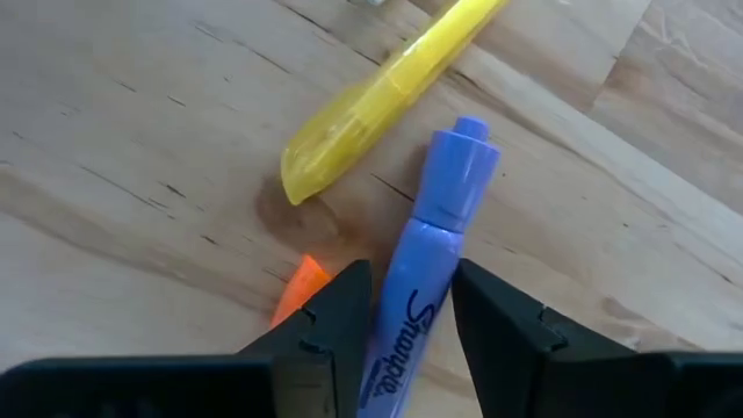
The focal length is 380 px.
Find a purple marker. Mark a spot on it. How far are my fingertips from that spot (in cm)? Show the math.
Where the fingertips would meet: at (414, 274), depth ~ 10.9 cm
Purple marker: at (462, 157), depth ~ 8.5 cm
Forward = object depth - fingertip depth = 8.5 - 10.9 = -2.4 cm
Right of the fingertips ~ 0.8 cm
Down from the fingertips ~ -3.0 cm
Distance = sqrt(forward**2 + right**2 + down**2) = sqrt((-2.4)**2 + 0.8**2 + (-3.0)**2) = 3.9 cm
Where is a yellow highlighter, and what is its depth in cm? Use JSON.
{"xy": [344, 129], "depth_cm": 8.7}
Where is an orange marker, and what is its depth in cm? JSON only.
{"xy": [310, 278], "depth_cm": 9.4}
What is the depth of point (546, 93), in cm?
10.1
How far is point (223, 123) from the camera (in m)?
0.09
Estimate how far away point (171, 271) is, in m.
0.09
